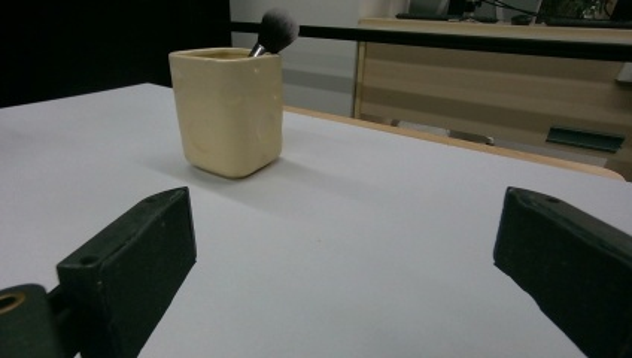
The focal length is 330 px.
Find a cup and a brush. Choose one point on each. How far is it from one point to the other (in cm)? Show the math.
Cup: at (227, 82), depth ≈ 26.3 cm
Brush: at (279, 26), depth ≈ 29.0 cm
Difference in the image plane ≈ 7.1 cm
Depth difference = 29.0 - 26.3 = 2.7 cm
Total distance = √(difference in the image plane² + depth difference²) = √(7.1² + 2.7²) = 7.6 cm
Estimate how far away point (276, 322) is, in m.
0.171
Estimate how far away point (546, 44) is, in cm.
88.2
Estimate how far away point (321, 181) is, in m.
0.315
